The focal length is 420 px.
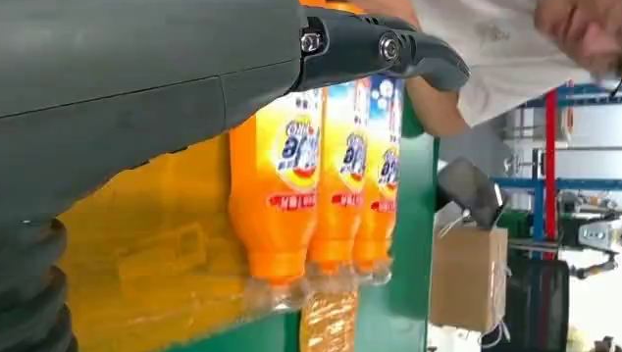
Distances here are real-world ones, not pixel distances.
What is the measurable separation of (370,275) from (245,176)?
22.1cm

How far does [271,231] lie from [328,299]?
0.196 m

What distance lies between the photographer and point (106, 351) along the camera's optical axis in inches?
11.51

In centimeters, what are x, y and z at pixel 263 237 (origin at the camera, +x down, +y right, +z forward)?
(5.0, -3.7, 34.3)

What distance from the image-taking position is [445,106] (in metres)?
0.696

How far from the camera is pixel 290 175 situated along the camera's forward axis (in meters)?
0.343

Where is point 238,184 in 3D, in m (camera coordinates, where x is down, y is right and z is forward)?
(0.007, -0.056, 0.343)

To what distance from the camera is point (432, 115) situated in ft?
2.341

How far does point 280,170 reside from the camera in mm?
338

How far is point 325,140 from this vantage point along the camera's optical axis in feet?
1.316

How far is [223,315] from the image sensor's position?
1.228 ft

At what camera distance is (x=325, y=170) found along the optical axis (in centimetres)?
40.3

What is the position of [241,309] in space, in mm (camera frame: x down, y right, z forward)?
(122, -62, 390)

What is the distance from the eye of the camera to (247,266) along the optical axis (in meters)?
0.396
